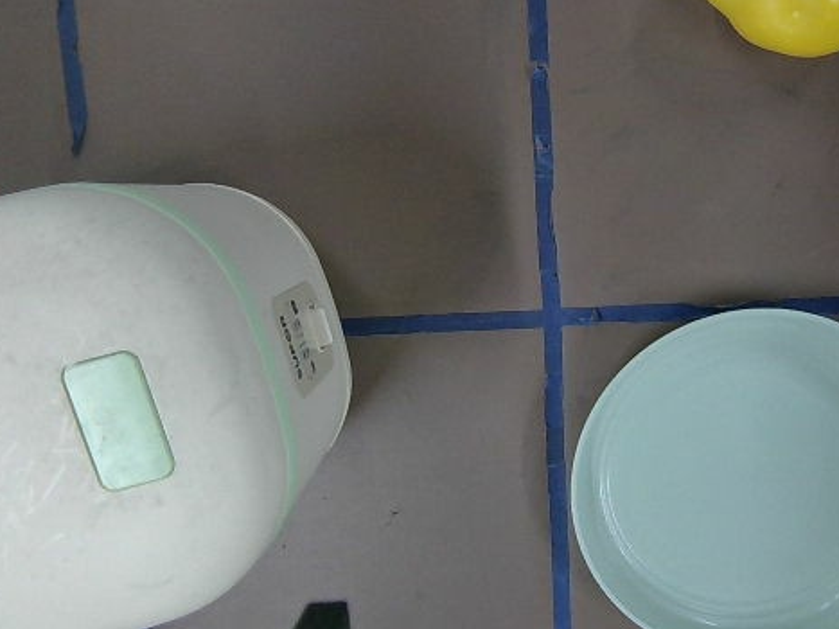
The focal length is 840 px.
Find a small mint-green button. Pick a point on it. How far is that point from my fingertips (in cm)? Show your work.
Where the fingertips would meet: at (598, 613), depth ≈ 16.0 cm
Small mint-green button: at (108, 389), depth ≈ 27.4 cm
Forward = object depth − fingertip depth = 27.4 − 16.0 = 11.4 cm
Right of the fingertips ≈ -15.3 cm
Down from the fingertips ≈ -3.3 cm
Total distance = √(forward² + right² + down²) = √(11.4² + (-15.3)² + (-3.3)²) = 19.4 cm
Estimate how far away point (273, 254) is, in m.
0.364
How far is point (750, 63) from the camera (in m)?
0.437
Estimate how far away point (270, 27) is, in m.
0.435
